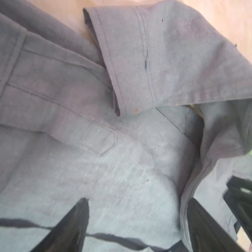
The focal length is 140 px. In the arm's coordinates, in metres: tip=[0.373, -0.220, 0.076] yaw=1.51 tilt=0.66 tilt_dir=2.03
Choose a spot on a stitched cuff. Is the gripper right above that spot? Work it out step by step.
Stitched cuff: pixel (128, 63)
Going straight down, the gripper lands at: (102, 171)
Offset right in the picture ≈ 0.024 m
Offset up in the picture ≈ 0.098 m
Picture right, in the arm's axes = (cos(yaw), sin(yaw)) = (cos(1.51), sin(1.51)) = (0.061, 0.998)
Picture up, in the arm's axes = (-sin(yaw), cos(yaw)) = (-0.998, 0.061)
Move = offset right × picture right + offset up × picture up = 0.024 × (0.061, 0.998) + 0.098 × (-0.998, 0.061) = (-0.096, 0.030) m
Target = tip + move = (0.373, -0.220) + (-0.096, 0.030) = (0.277, -0.190) m
Distance to move = √((-0.096)² + 0.030²) = 0.101 m
Lined up (within 0.02 m)? 0.101 ≥ 0.02, so no
